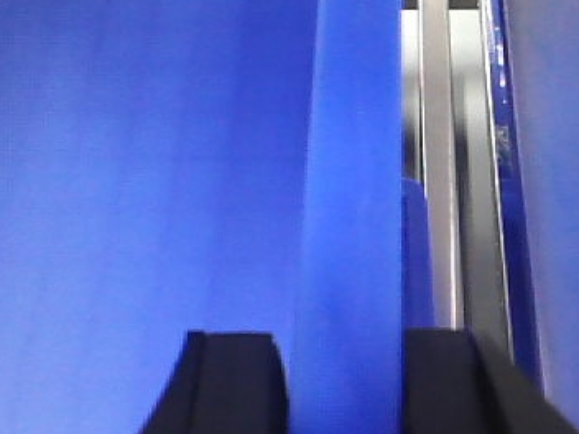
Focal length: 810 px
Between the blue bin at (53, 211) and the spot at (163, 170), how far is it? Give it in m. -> 0.042 m
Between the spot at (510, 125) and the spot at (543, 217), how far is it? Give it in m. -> 0.042 m
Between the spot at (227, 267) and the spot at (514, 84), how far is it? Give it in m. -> 0.126 m
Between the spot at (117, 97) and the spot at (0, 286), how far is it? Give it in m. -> 0.085 m
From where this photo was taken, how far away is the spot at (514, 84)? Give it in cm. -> 30.1 cm
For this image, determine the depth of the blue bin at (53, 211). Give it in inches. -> 12.0 in
